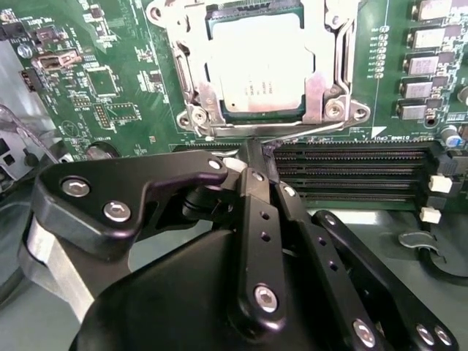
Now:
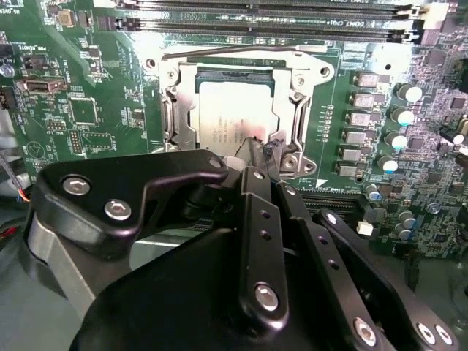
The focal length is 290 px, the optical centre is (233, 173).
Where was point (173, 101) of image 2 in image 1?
[187, 54]
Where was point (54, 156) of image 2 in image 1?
[87, 133]
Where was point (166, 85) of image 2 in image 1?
[176, 36]
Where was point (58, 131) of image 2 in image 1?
[84, 107]
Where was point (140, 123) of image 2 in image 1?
[159, 87]
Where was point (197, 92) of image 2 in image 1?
[210, 39]
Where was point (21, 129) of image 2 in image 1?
[53, 110]
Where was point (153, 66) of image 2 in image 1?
[159, 16]
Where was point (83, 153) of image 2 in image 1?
[112, 127]
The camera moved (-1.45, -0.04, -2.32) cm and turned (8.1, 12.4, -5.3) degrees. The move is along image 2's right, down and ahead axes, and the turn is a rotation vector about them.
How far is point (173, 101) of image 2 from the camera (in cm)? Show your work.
Same point in image 1: (187, 54)
Lens distortion: small
Corrected for the turn = (187, 54) rotated by (-8.1, -12.4, 5.3) degrees = (133, 88)
Parallax in x = 133 − 173 = -40 px
Pixels from centre = 133 − 233 = -100 px
Depth = (focal length × move right − pixels from centre × move ahead) ÷ parallax = (290 × (-1.45) − (-100) × (-2.32)) ÷ (-40) = (-420.5 − 232) ÷ (-40) = -652.5 ÷ (-40) = 16.3 cm
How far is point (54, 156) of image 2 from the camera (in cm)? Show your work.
Same point in image 1: (87, 133)
Lens distortion: small
Corrected for the turn = (87, 133) rotated by (-8.1, -12.4, 5.3) degrees = (3, 153)
Parallax in x = 3 − 54 = -51 px
Pixels from centre = 3 − 233 = -230 px
Depth = (focal length × move right − pixels from centre × move ahead) ÷ parallax = (290 × (-1.45) − (-230) × (-2.32)) ÷ (-51) = (-420.5 − 533.6) ÷ (-51) = -954.1 ÷ (-51) = 18.7 cm
